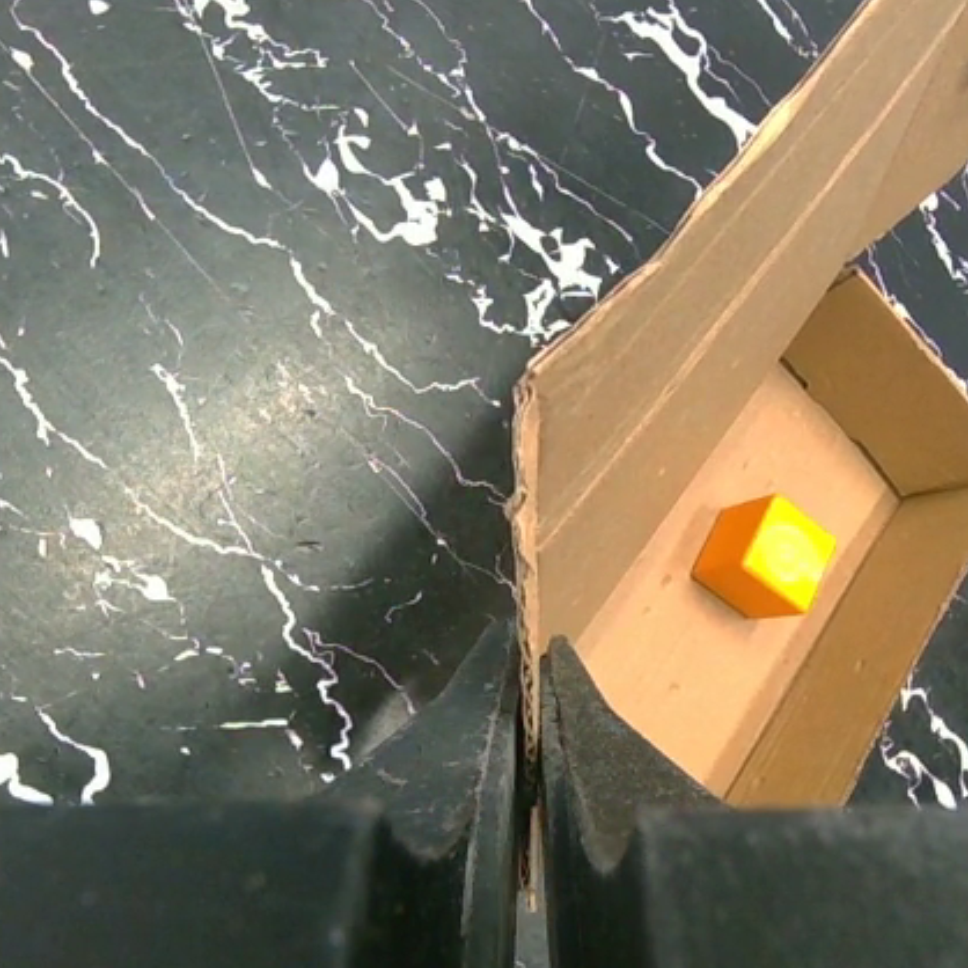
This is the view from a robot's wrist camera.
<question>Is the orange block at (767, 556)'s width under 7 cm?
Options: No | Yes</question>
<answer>Yes</answer>
